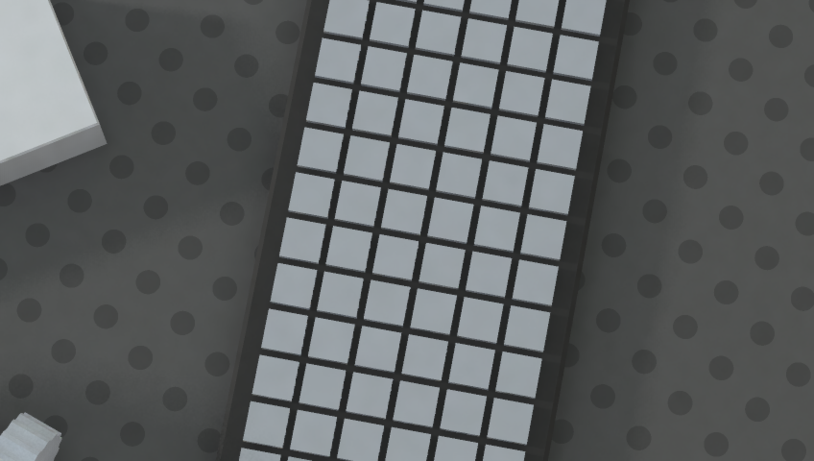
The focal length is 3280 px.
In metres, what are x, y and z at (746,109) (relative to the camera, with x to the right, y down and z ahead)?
(0.139, -0.049, 1.346)

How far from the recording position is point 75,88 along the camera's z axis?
131.2cm

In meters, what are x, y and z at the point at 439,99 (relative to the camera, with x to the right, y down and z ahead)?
(0.013, -0.053, 1.332)

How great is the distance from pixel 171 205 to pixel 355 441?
12.6 centimetres

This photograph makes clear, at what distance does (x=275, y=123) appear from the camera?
1.345 meters

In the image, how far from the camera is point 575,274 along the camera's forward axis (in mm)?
1318

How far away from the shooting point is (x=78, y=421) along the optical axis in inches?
51.92

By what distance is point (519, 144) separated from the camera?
1326mm

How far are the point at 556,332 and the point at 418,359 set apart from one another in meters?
0.057

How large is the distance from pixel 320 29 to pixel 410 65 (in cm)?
4.0

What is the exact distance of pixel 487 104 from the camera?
1329mm

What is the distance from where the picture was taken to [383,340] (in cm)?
130.9

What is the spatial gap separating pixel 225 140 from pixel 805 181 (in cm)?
23.8

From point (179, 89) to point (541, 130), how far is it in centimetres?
15.0

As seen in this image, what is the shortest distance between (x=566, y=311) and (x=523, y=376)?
3.2 cm

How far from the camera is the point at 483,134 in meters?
1.326

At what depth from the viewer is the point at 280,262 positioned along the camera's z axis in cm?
131.8

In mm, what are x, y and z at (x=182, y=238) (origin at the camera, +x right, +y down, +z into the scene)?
(-91, 3, 1335)
